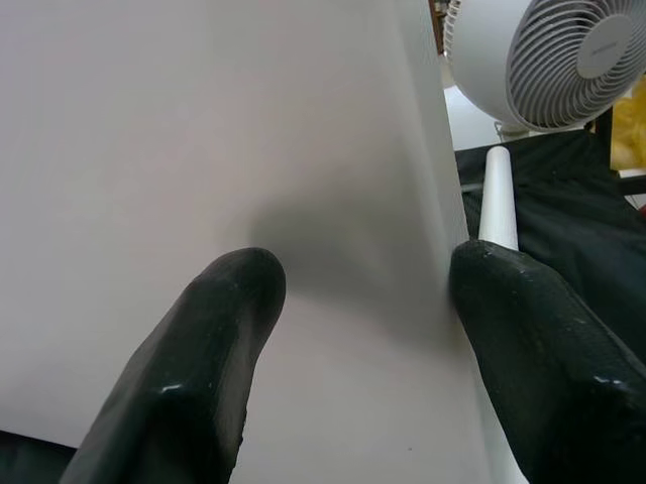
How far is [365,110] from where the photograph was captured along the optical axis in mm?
82

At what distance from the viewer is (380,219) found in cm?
9.2

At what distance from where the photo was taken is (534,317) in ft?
0.215

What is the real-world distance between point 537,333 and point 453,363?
1.82 inches

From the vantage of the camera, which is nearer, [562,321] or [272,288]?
[562,321]

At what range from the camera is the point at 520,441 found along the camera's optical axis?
2.74 inches

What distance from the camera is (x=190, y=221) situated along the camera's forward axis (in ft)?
0.355

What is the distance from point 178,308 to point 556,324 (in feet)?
0.198

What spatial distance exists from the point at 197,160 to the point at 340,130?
1.44 inches

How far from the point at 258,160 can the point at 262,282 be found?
2.9cm

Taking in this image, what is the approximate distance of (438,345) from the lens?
0.346ft

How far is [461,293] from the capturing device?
86 mm

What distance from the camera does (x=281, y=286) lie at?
3.45 inches

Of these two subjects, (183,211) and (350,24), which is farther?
(183,211)

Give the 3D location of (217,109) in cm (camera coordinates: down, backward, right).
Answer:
(-2.8, -9.0, -2.4)

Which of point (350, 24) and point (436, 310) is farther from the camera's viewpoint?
point (436, 310)

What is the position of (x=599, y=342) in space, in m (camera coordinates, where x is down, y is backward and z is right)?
(0.015, -0.057, 0.038)

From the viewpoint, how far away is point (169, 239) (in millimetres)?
113

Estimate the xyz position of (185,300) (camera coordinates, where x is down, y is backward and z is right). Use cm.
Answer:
(1.1, -7.1, -2.5)

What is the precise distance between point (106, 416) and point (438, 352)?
77mm
